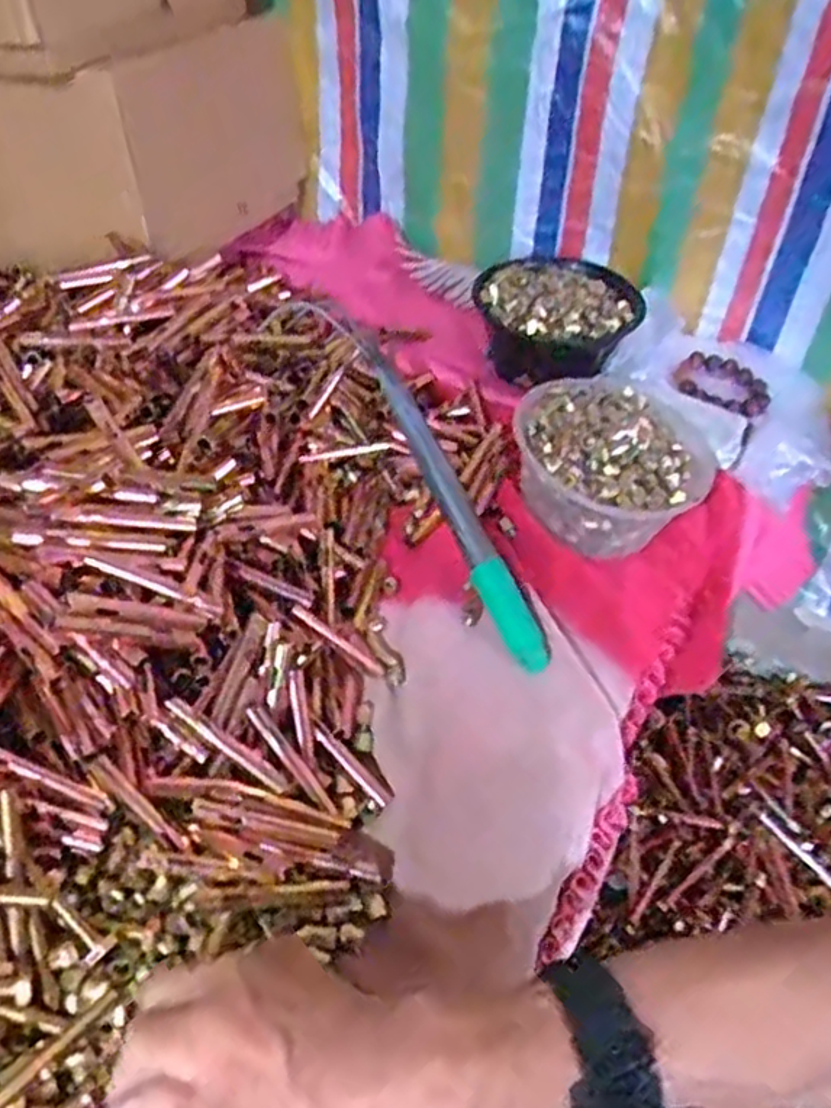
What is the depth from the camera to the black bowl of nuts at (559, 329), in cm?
87.9
